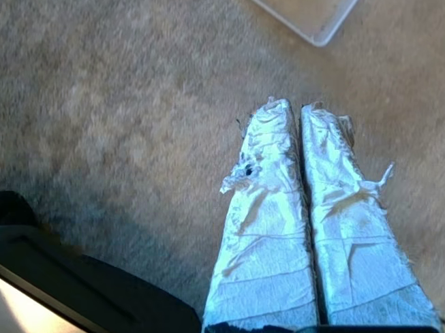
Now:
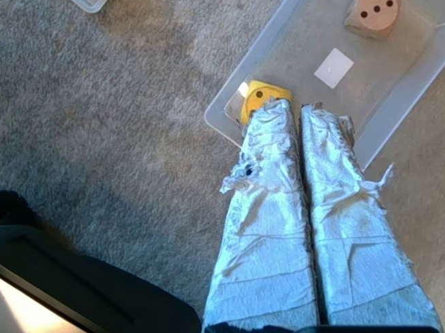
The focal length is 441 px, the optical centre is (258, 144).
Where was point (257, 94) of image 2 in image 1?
out of view
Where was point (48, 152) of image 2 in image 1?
[29, 11]
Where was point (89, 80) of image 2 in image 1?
out of view
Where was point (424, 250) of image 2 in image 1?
[421, 114]
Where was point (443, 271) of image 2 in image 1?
[441, 137]
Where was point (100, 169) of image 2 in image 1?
[83, 30]
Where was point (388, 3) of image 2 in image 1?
out of view
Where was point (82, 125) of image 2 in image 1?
out of view
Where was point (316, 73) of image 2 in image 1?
out of view
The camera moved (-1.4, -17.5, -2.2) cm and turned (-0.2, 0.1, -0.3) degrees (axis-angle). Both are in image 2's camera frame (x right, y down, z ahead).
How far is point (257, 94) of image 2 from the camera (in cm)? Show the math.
Same point in image 1: out of view, so can't triangulate
Estimated depth ≈ 49.1 cm
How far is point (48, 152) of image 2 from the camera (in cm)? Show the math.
Same point in image 1: (29, 11)
Lens distortion: small
With the camera's turn undone = (29, 11) rotated by (0.2, -0.1, 0.3) degrees = (28, 8)
Shift in y = 8 - 152 = -144 px
Pixels from centre = 8 - 144 = -136 px
Depth = (focal length × move down - pixels from centre × move ahead) / shift = (441 × (-17.5) - (-136) × (-2.2)) / (-144) = (-7717.5 - 299.2) / (-144) = -8016.7 / (-144) = 55.7 cm
